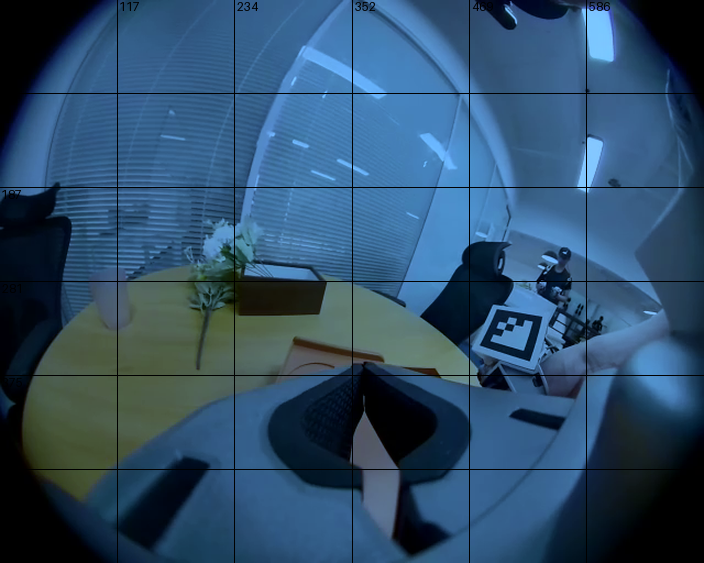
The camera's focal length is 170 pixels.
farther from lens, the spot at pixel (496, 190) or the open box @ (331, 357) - The spot at pixel (496, 190).
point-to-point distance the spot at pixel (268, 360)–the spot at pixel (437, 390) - 28 cm.
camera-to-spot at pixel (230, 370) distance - 20 cm.
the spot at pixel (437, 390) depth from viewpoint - 6 cm.
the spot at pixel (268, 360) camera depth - 25 cm.
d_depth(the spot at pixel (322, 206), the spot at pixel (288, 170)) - 14 cm.
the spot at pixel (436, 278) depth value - 157 cm.
